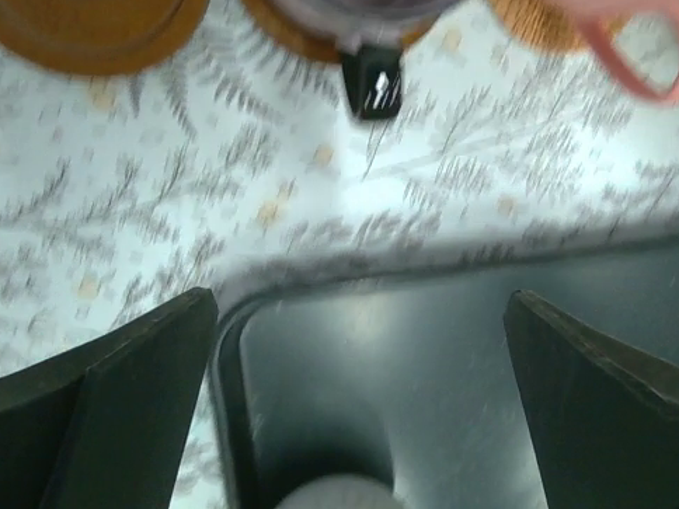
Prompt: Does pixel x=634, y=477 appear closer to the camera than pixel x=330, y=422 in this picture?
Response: Yes.

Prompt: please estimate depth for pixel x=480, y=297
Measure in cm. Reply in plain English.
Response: 31.5 cm.

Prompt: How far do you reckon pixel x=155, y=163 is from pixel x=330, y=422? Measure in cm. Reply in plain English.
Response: About 17.4 cm, straight-line.

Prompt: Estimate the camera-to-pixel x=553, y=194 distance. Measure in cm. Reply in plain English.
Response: It's roughly 30.4 cm from the lens.

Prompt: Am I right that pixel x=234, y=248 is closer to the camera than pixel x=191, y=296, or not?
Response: No.

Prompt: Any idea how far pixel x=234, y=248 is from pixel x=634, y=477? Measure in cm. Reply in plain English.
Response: Around 23.2 cm.

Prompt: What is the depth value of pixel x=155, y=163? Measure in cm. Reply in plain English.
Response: Pixel x=155, y=163 sits about 26.8 cm away.

